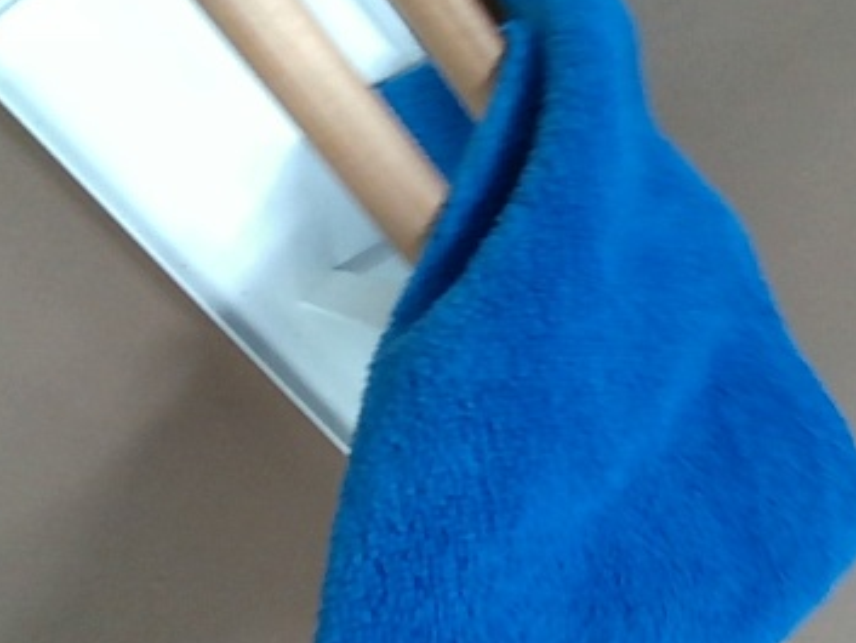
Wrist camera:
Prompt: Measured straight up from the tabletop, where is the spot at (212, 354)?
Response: Measured up from the tabletop, the spot at (212, 354) is at 0mm.

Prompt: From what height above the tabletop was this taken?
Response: The lens's height over the tabletop is 291mm.

